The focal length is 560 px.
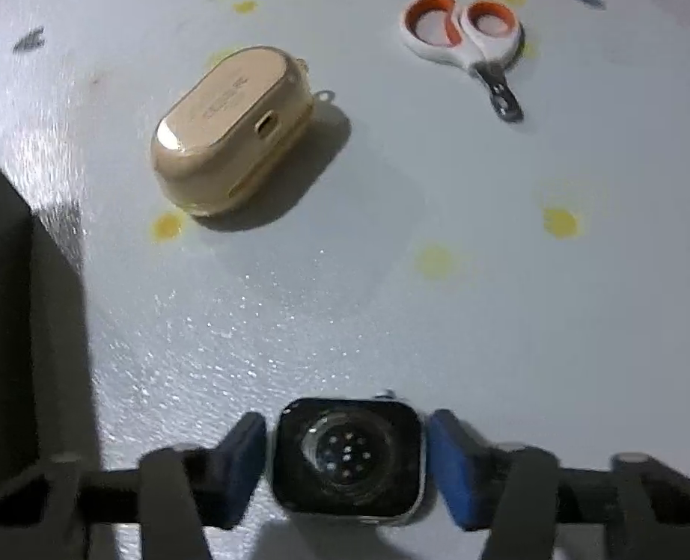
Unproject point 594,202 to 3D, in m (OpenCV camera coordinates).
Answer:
(0.099, -0.031, 0.204)

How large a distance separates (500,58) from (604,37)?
2.92 inches

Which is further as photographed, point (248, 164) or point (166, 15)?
point (166, 15)

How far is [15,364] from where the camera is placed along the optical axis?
0.17 m

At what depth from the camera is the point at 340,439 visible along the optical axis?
0.449ft

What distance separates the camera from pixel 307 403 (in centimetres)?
14.2

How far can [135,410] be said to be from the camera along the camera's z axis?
17.9 cm

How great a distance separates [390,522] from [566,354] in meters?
0.08

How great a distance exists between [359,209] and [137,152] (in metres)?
0.11

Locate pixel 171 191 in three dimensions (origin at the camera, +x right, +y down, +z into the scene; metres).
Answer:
(-0.064, -0.033, 0.195)

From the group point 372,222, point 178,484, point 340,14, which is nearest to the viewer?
point 178,484

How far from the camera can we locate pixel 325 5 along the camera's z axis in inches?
11.35

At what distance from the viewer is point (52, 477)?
3.12 inches

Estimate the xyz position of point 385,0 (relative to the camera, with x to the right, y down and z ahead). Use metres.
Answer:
(0.023, -0.158, 0.286)

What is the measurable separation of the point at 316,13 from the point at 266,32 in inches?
1.18

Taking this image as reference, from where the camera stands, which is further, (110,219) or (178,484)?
(110,219)

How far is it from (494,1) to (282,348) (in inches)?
8.48

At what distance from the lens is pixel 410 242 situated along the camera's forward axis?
203mm

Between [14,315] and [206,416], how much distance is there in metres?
0.09

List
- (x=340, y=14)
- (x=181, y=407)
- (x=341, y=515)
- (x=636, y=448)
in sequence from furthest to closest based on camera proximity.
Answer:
1. (x=340, y=14)
2. (x=181, y=407)
3. (x=636, y=448)
4. (x=341, y=515)

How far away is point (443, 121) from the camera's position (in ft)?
0.76

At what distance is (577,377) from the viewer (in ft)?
0.56

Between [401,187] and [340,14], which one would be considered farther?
[340,14]
